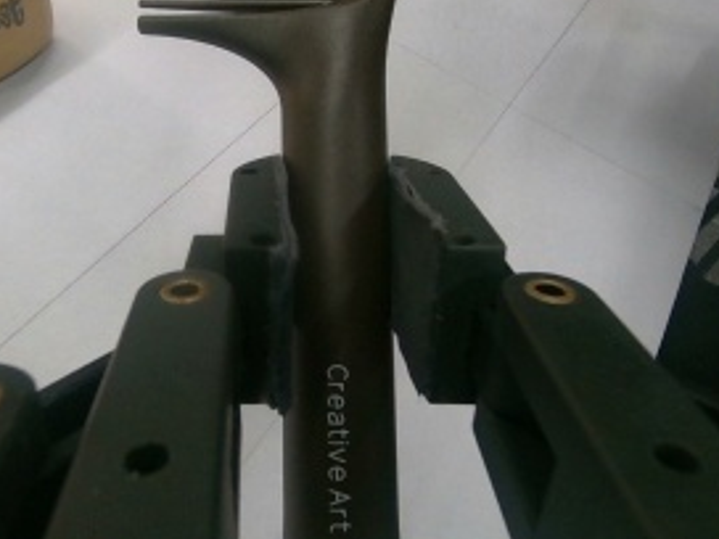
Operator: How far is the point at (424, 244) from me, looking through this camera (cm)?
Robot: Maybe 8.8 cm.
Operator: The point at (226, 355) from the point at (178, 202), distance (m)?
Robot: Close to 0.185 m.
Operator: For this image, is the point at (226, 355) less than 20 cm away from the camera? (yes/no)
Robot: yes
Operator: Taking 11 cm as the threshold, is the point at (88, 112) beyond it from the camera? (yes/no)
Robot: yes
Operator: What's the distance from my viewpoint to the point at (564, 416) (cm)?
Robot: 6.4 cm or so.
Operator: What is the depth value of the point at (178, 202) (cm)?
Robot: Roughly 23.7 cm from the viewpoint.
